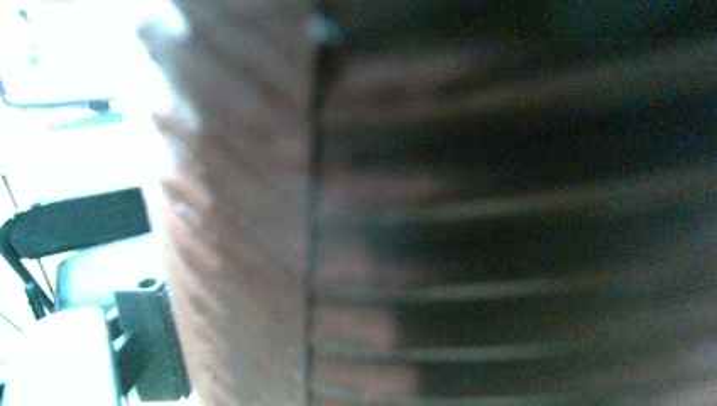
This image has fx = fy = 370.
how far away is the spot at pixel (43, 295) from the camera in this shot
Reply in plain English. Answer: The estimated depth of the spot at pixel (43, 295) from the camera is 91.1 cm.
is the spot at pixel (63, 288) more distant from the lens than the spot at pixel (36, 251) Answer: Yes
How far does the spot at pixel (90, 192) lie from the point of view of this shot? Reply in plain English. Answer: The z-distance from the camera to the spot at pixel (90, 192) is 79.3 cm.
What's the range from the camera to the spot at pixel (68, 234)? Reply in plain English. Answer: The spot at pixel (68, 234) lies at roughly 83.4 cm from the camera.
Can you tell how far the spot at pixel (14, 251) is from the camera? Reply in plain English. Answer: The spot at pixel (14, 251) is at a depth of 80.1 cm.
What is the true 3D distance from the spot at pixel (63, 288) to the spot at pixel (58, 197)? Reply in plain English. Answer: Straight-line distance, the spot at pixel (63, 288) to the spot at pixel (58, 197): 38.7 cm.
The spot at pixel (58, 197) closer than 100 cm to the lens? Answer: Yes
